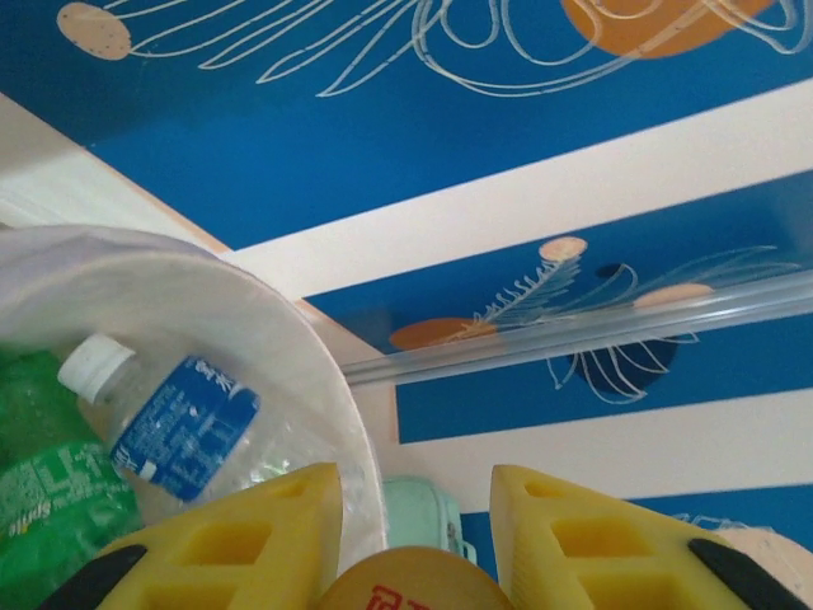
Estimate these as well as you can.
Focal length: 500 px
Which direction and how far sideways to align the fingertips with the blue-labelled bottle at pixel (x=165, y=420)?
Left by 11.6 centimeters
Gripper pointing at the bin at pixel (x=318, y=370) with under 5 centimeters of offset from its axis?
No
With 11 centimeters more along my pointing direction, would I still be short of the bin at pixel (x=318, y=370)?
Yes
